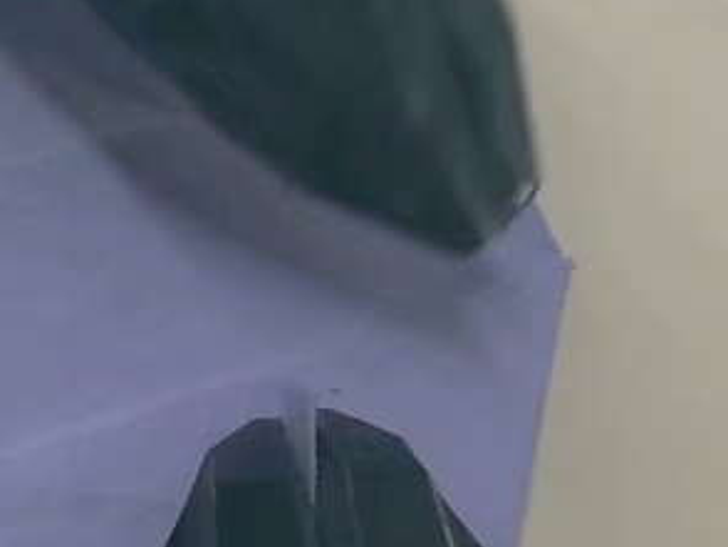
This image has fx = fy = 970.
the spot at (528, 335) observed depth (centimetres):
12
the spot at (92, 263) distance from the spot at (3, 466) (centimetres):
3
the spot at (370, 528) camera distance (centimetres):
7
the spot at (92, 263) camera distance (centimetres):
11
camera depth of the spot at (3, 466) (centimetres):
9
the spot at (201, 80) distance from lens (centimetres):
9
